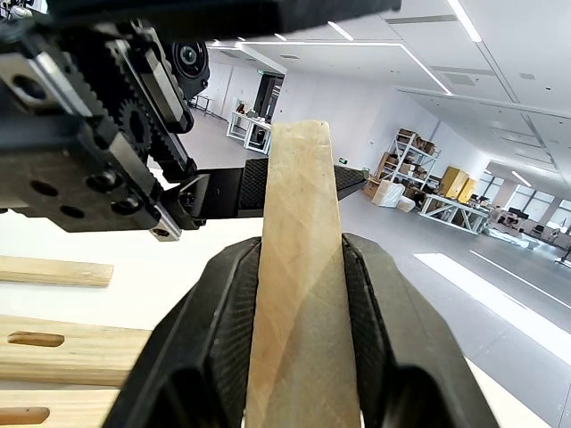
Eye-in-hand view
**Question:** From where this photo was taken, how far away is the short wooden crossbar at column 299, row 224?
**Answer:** About 9.7 cm

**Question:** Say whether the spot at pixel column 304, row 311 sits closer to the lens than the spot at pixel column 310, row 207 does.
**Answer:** Yes

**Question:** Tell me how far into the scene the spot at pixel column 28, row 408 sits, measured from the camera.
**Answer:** About 14.7 cm

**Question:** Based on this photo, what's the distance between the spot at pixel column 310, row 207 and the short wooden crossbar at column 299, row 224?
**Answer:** About 0.8 cm

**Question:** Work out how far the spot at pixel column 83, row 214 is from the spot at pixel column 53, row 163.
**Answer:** About 2.2 cm

